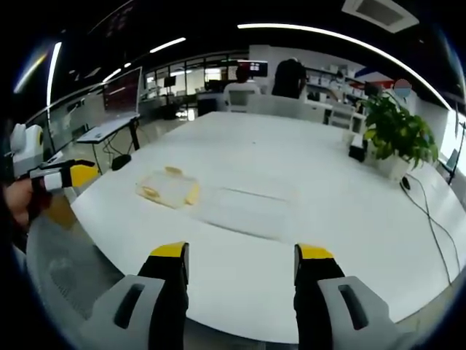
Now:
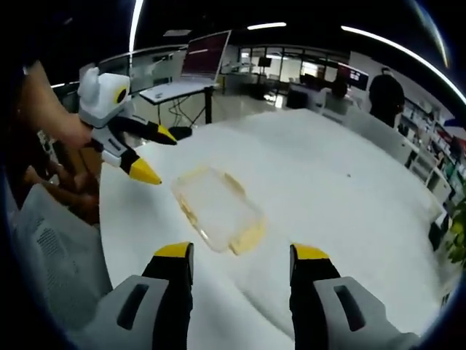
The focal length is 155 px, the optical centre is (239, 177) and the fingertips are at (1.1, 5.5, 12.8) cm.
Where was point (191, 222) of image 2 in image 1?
[155, 201]
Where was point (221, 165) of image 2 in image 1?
[161, 167]
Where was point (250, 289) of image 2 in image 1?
[210, 219]
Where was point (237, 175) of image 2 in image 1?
[174, 168]
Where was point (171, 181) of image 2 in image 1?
[132, 188]
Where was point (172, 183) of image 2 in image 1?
[134, 188]
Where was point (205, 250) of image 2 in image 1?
[170, 211]
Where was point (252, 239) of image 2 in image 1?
[197, 194]
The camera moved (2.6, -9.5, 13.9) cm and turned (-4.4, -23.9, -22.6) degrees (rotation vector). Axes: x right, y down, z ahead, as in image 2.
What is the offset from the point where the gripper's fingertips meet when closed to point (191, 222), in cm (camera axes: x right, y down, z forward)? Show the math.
In image 1: (155, 201)
Lens distortion: too large to triangulate
Depth ≈ 23.7 cm
Right of the camera ≈ -8.0 cm
Down from the camera ≈ 7.3 cm
Offset = (right, down, depth) − fingertips = (-8.0, 7.3, 23.7) − (1.1, 5.5, 12.8) = (-9.1, 1.8, 10.9) cm
Is that point where the fingertips would close? no
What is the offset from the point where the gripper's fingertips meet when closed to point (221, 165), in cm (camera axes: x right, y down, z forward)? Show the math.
In image 1: (161, 167)
Lens distortion: too large to triangulate
Depth ≈ 36.7 cm
Right of the camera = (x − centre x) × depth / focal length = (221 − 239) × 36.7 / 155 = -4.3 cm
Down from the camera = (y − centre y) × depth / focal length = (165 − 177) × 36.7 / 155 = -2.8 cm
Offset = (right, down, depth) − fingertips = (-4.3, -2.8, 36.7) − (1.1, 5.5, 12.8) = (-5.4, -8.3, 23.9) cm
Is that point where the fingertips would close? no
